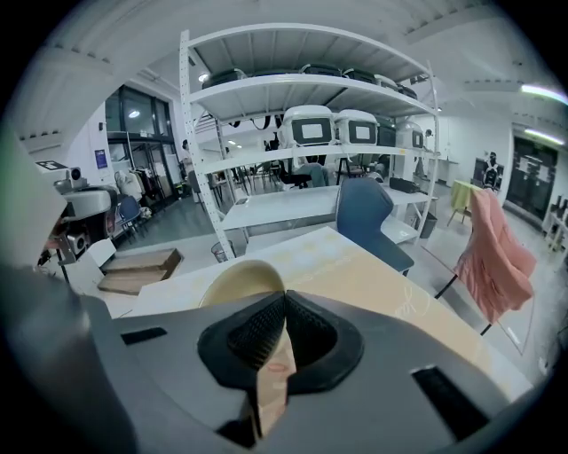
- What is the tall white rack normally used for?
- It is normally used for storing things on its shelves.
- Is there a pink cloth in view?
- Yes, a pink cloth is draped over a chair on the right.
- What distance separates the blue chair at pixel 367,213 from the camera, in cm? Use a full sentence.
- Measured from the camera, the blue chair at pixel 367,213 is 83 centimetres away.
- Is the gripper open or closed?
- Mostly closed, fingertips together.
